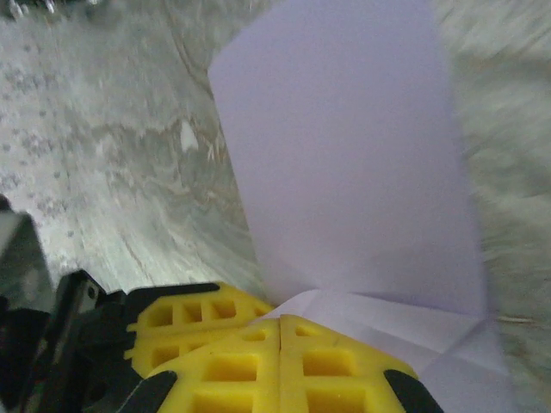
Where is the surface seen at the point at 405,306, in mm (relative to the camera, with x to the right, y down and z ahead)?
(38, 30, 100)

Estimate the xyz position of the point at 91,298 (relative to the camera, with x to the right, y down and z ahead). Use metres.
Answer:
(-0.088, 0.044, 0.159)

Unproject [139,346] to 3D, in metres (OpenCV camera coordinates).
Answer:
(-0.050, 0.051, 0.122)

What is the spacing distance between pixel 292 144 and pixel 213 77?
0.061 metres

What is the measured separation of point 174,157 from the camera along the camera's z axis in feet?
0.692

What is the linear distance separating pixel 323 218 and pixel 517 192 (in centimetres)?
6.0

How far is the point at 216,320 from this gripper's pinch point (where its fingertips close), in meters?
0.049

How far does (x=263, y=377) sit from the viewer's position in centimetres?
6.2

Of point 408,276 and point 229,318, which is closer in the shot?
point 408,276

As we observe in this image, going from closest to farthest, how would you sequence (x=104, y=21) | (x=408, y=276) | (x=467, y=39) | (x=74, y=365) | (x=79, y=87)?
(x=467, y=39) → (x=408, y=276) → (x=74, y=365) → (x=104, y=21) → (x=79, y=87)

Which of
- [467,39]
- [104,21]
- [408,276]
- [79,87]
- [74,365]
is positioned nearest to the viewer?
[467,39]

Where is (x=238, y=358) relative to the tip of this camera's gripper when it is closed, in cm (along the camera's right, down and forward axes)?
(-0.9, -0.3, -2.2)

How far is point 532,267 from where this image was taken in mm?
73

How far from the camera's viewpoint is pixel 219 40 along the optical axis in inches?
5.80

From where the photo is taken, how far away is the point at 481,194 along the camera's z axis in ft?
0.256

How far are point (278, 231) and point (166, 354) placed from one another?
0.063m

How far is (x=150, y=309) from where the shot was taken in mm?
136

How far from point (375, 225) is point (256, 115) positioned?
6.8 cm

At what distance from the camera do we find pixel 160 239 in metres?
0.265

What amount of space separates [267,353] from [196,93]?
0.464 ft

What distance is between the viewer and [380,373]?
0.203 feet

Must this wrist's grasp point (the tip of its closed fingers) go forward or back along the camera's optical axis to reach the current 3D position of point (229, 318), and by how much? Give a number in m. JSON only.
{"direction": "forward", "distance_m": 0.042}

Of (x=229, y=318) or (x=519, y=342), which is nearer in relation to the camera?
(x=519, y=342)

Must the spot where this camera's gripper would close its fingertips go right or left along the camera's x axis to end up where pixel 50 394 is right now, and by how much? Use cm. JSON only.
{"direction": "left", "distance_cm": 7.7}

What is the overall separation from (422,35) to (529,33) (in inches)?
0.88

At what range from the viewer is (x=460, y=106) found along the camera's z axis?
0.078 m

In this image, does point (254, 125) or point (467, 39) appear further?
point (254, 125)
